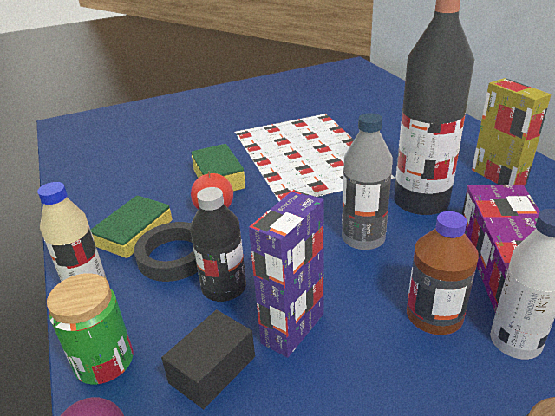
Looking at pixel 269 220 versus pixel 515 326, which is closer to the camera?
pixel 269 220

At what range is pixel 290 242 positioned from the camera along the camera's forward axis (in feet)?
1.614

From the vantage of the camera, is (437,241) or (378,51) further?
(378,51)

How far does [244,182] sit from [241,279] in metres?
0.256

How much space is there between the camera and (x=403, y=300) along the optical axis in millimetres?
636

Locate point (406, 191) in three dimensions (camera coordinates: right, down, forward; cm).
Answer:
(19.9, -2.5, 77.6)

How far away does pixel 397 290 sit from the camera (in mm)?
650

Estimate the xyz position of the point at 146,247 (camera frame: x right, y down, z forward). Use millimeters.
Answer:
(-189, 57, 722)

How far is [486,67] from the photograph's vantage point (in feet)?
3.419

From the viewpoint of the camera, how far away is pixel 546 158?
90.4 centimetres

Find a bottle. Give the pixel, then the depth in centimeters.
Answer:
(434, 113), 68.6 centimeters

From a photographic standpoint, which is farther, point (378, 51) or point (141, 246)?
point (378, 51)

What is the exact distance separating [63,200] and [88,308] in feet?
0.542

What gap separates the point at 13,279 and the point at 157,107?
870 mm

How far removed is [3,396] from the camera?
1269mm

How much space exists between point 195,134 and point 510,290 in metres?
0.718

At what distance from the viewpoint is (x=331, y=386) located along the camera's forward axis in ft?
1.762

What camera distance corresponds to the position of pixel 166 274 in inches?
26.75
